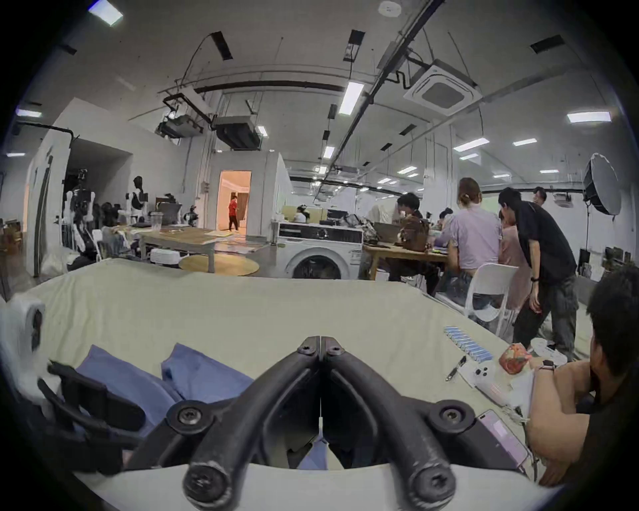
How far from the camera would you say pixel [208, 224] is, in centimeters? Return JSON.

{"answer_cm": 562.4}

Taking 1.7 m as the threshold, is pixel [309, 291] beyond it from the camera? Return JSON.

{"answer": false}

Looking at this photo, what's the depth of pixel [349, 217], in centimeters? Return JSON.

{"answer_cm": 158.2}

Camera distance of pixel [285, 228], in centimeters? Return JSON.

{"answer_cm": 122.9}

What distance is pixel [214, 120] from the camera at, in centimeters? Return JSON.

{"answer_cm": 381.3}

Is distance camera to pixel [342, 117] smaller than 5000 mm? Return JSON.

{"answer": false}

